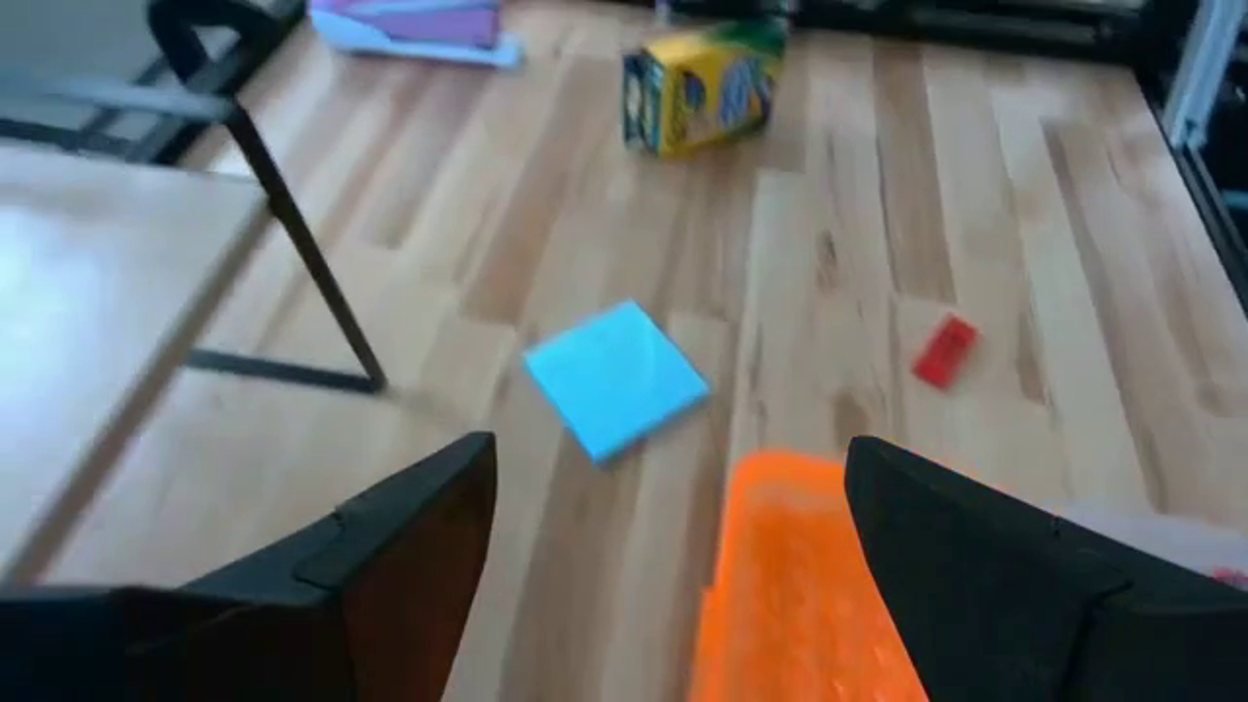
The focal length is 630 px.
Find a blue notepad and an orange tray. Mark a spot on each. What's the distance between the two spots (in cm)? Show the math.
Blue notepad: pixel (617, 379), depth ≈ 35.1 cm
Orange tray: pixel (800, 642), depth ≈ 28.0 cm
Gap in the image plane ≈ 14.2 cm
Depth gap = 35.1 - 28.0 = 7.1 cm
Straight-line distance = √(gap in the image plane² + depth gap²) = √(14.2² + 7.1²) = 15.9 cm
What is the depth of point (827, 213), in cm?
43.5
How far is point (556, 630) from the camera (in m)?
0.281
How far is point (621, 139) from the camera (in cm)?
47.2
